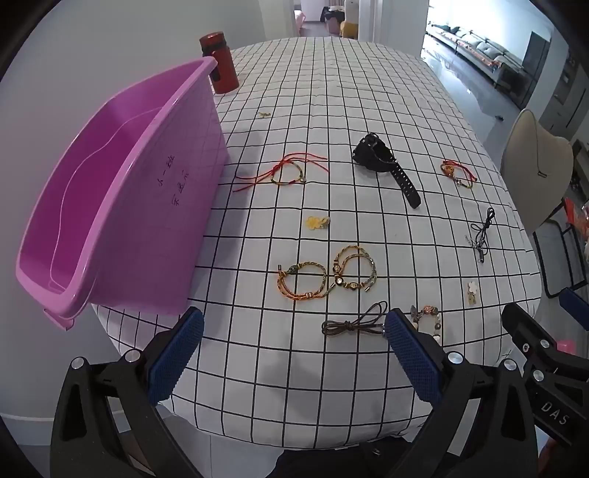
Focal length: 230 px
Query: Looking at this photo, is the spot at column 130, row 96 or the spot at column 411, row 414 farther from where the picture was taken? Return JSON.
Result: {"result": "spot at column 130, row 96"}
Query: Tell me how far into the scene the spot at column 299, row 87 sits, measured from the camera. Answer in cm. A rough figure will do. Return JSON.
Result: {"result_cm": 47}
Query: Compute the depth of the spot at column 224, row 272 in camera coordinates. Answer in cm. A rough figure will do. Return JSON.
Result: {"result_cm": 29}
Query: Give me the range from the camera to the spot at column 351, row 350. Answer in cm. A rough figure will do. Return JSON.
Result: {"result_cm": 24}
Query: Could you estimate how far the spot at column 208, row 372 is from the camera? Answer in cm. A rough figure will do. Return JSON.
Result: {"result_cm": 24}
Query: What's the z-distance of the spot at column 432, row 263 from the camera? Answer in cm. A rough figure will do. Return JSON.
Result: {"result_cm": 27}
